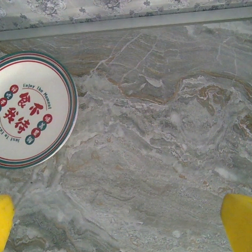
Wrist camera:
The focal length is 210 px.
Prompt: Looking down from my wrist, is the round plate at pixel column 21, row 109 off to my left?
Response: Yes.

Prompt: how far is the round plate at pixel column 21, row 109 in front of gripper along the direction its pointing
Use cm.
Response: 26.0 centimetres.

